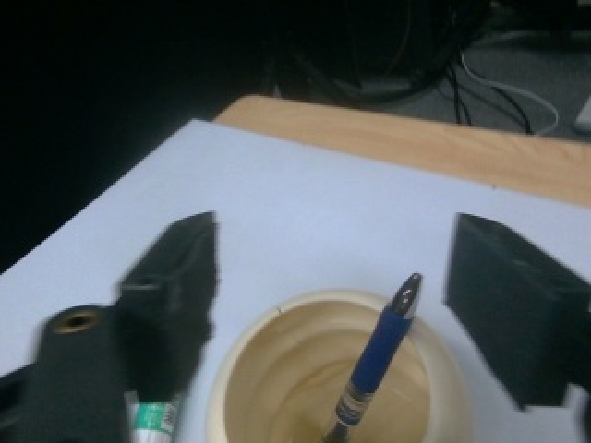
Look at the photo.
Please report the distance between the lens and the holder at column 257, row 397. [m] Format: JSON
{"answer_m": 0.19}
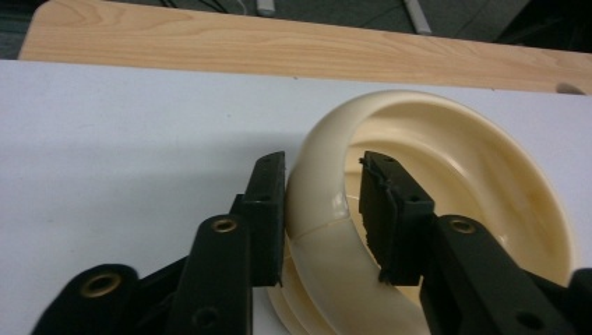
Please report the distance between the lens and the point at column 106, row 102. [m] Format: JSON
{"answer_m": 0.19}
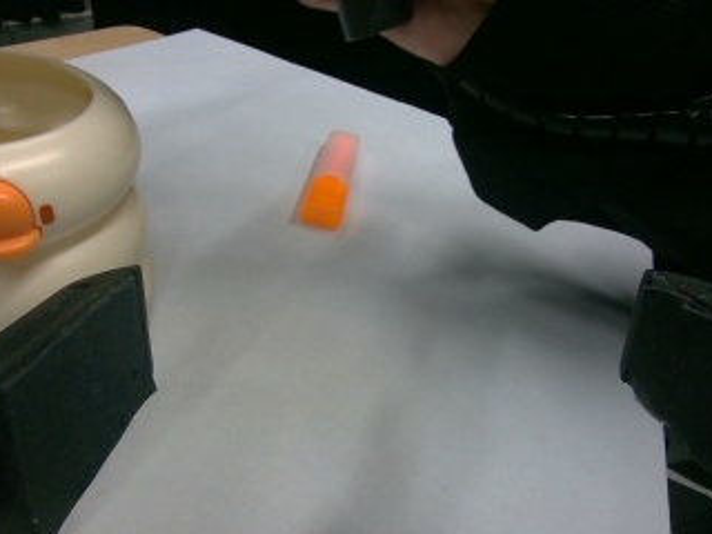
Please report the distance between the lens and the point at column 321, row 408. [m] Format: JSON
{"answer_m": 0.20}
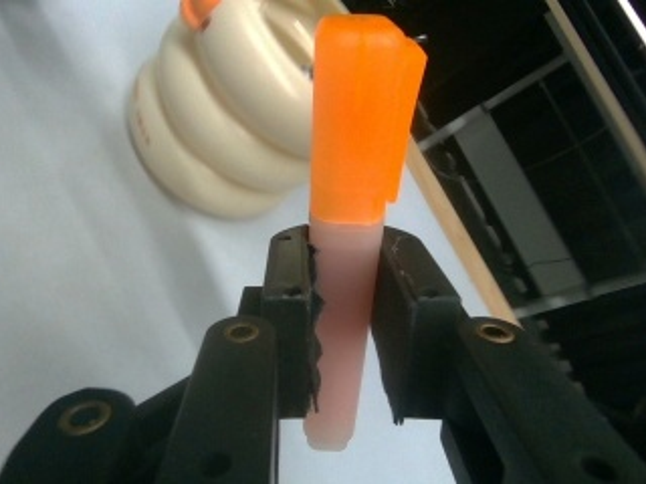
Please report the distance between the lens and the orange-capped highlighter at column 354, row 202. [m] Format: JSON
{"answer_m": 0.09}
